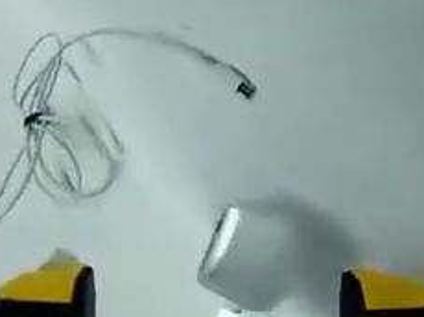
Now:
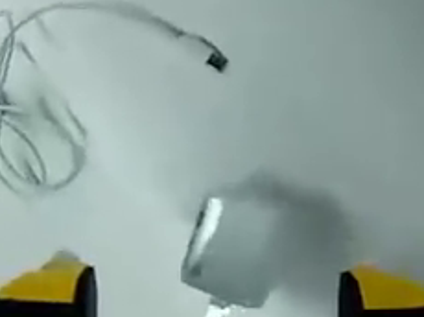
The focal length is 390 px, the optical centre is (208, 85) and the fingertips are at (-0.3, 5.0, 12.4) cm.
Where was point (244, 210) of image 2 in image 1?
[263, 222]
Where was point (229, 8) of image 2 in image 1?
[260, 40]
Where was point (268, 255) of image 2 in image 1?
[279, 261]
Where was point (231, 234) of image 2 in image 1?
[246, 241]
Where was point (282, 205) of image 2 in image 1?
[299, 218]
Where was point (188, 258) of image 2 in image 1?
[206, 263]
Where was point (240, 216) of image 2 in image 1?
[256, 226]
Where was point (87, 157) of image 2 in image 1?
[122, 169]
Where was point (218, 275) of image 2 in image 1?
[231, 280]
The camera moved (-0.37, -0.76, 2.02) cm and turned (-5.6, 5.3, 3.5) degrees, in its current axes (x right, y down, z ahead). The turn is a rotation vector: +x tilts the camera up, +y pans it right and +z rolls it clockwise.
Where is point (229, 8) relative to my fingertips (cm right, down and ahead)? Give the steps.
In image 1: (260, 40)
Lens distortion: small
Without the rotation = (260, 40) rotated by (5.6, -5.3, -3.5) degrees = (220, -1)
Disparity in x = 220 - 229 = -9 px, too small to triangulate
Depth by eye ≈ 19.2 cm
Right of the camera = (x - centre x) × depth / focal length = (229 - 208) × 19.2 / 390 = 1.0 cm
Down from the camera = (y - centre y) × depth / focal length = (8 - 85) × 19.2 / 390 = -3.8 cm
Offset = (right, down, depth) - fingertips = (1.0, -3.8, 19.2) - (-0.3, 5.0, 12.4) = (1.3, -8.8, 6.8) cm
Would the fingertips close on that exact spot? no
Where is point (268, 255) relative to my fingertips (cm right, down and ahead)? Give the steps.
In image 1: (279, 261)
Lens distortion: significant, but it mostly cancels in the depth
Without the rotation = (279, 261) rotated by (5.6, -5.3, -3.5) degrees = (249, 212)
Disparity in y = 212 - 255 = -43 px
Pixels from centre = 212 - 85 = 127 px
Depth = (focal length × move down - pixels from centre × move ahead) / disparity = (390 × (-0.76) - 127 × 2.02) / (-43) = (-296.4 - 256.54) / (-43) = -552.94 / (-43) = 12.9 cm
Right of the camera ≈ 2.1 cm
Down from the camera ≈ 6.1 cm
Offset = (right, down, depth) - fingertips = (2.1, 6.1, 12.9) - (-0.3, 5.0, 12.4) = (2.4, 1.1, 0.5) cm
Would the fingertips close on that exact spot? maybe
